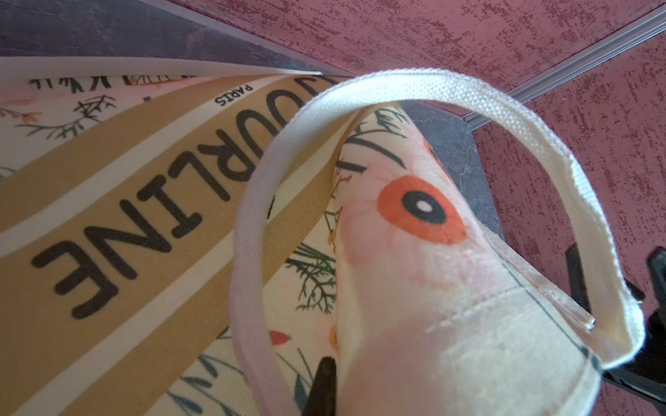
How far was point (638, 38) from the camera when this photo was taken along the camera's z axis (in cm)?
58.6

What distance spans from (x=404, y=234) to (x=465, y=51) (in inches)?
22.68

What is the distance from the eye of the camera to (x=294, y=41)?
0.46 metres

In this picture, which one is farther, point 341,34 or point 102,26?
point 341,34

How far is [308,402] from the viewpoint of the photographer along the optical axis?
73mm

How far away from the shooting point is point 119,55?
0.29 metres

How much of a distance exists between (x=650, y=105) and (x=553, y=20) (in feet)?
0.92

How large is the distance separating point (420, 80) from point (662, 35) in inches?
31.06

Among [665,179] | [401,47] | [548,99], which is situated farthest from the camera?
[548,99]

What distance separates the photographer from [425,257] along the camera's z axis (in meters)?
0.09

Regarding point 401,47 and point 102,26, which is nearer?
point 102,26

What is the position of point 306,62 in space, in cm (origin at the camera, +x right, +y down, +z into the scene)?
(-3.9, -20.3, 46.1)

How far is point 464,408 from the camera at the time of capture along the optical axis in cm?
6.3

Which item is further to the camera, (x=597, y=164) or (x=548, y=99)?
(x=548, y=99)

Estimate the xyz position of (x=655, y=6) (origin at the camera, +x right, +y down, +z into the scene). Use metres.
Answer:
(0.601, -0.351, 0.546)

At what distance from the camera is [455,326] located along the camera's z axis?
0.07 m

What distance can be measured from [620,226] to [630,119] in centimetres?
20.5

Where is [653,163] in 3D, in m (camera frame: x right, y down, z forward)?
(0.628, -0.082, 0.589)

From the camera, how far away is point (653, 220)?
59.3 cm

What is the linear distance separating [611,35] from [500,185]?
1.186 feet

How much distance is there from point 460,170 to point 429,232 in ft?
2.14

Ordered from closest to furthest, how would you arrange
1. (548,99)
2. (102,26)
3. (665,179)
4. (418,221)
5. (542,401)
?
(542,401) → (418,221) → (102,26) → (665,179) → (548,99)

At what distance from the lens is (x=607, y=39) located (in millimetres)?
606
